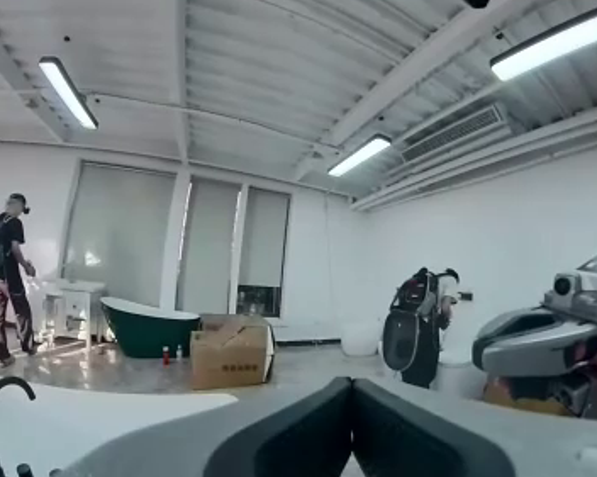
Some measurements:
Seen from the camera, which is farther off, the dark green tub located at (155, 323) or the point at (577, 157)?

the dark green tub located at (155, 323)

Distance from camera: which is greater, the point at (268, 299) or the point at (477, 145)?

the point at (268, 299)

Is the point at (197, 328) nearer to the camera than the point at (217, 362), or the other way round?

the point at (217, 362)

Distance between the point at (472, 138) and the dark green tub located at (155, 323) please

4.22 meters

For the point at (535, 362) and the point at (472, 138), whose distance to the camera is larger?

the point at (472, 138)

